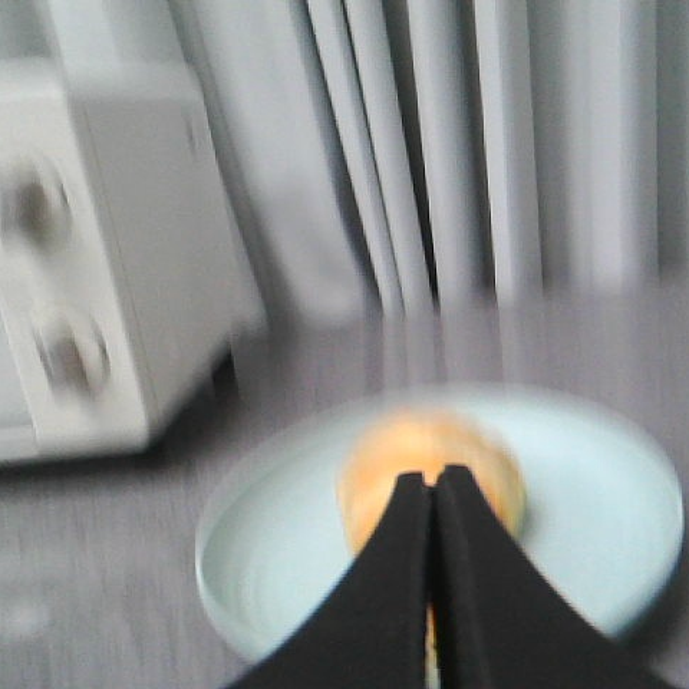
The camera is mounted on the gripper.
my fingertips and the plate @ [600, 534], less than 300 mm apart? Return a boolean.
true
